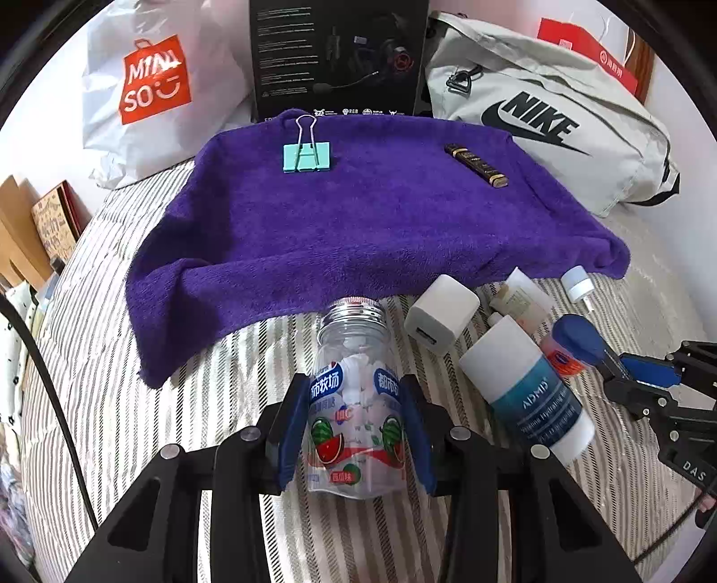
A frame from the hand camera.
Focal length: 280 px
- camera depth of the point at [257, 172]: 22.0 centimetres
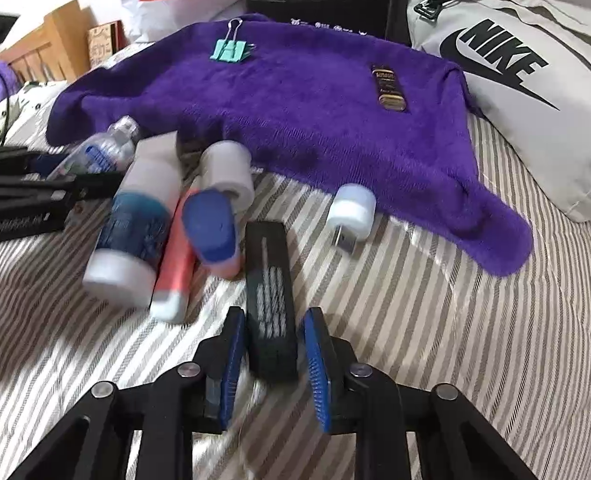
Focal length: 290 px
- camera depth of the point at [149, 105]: 16.6 centimetres
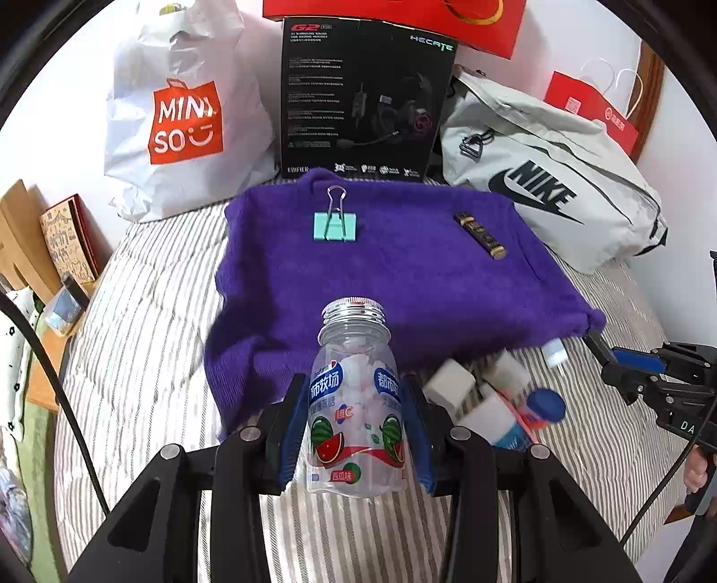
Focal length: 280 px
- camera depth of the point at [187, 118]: 18.1 centimetres
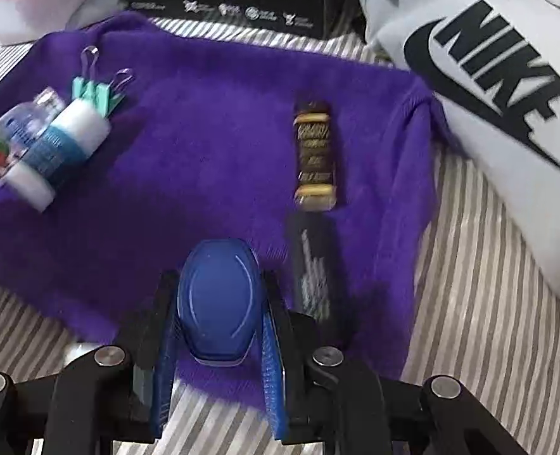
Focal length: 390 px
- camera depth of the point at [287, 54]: 24.5 centimetres
